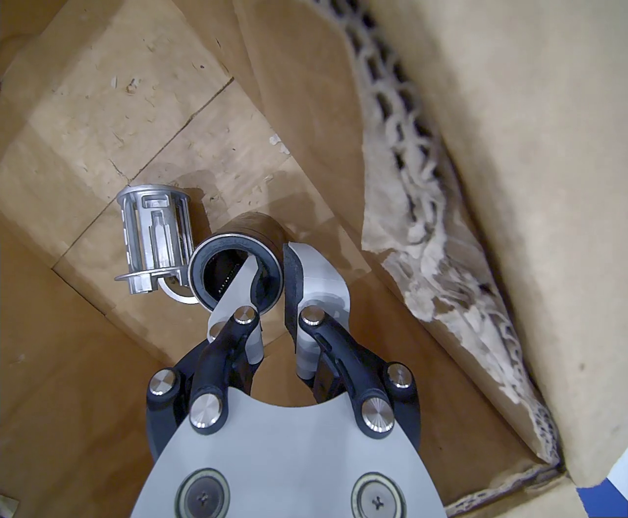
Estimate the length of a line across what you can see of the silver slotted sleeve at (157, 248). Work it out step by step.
True size ≈ 6.6 cm
Opposite edges: (157, 184), (157, 289)
Size in pixels = 289 - 184 = 105 px
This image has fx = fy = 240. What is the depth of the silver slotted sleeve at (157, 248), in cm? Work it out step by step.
Distance from the camera = focal length · true size / size in pixels = 240 · 6.6 / 105 = 15.1 cm
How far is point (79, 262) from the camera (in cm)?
19.2
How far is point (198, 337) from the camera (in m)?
0.22
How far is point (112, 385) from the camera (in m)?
0.18
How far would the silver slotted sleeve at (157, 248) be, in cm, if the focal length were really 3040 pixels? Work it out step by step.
Distance from the camera = focal length · true size / size in pixels = 3040 · 6.6 / 105 = 191.1 cm
